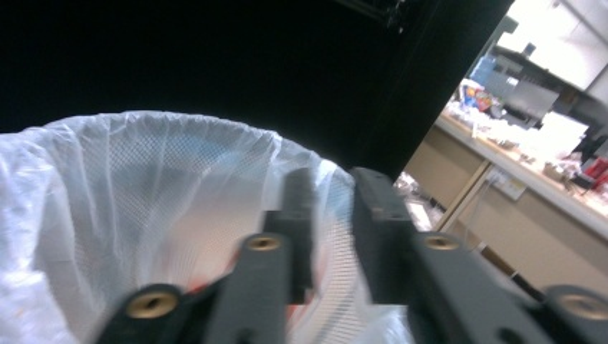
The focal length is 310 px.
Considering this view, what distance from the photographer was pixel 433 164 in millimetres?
1720

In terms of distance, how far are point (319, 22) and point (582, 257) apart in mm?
1336

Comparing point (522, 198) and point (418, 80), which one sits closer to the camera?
point (418, 80)

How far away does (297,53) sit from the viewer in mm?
826

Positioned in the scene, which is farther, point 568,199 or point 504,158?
point 504,158

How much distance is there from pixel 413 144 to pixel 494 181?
17.65 inches

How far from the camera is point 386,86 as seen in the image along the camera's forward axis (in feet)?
3.43

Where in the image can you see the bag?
(142, 215)

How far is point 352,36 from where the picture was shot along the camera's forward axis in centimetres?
88.2

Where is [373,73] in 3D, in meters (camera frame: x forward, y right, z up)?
(1.010, 0.227, 0.318)

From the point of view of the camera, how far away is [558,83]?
3904 millimetres

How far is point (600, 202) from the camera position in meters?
1.24

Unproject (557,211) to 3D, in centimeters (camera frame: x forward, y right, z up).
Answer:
(126.4, 103.7, -16.2)

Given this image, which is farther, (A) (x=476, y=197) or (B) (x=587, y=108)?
(B) (x=587, y=108)

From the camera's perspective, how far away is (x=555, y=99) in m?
3.80

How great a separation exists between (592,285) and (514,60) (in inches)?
161.57

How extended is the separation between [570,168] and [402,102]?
90.0 centimetres

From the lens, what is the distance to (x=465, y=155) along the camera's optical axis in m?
1.56
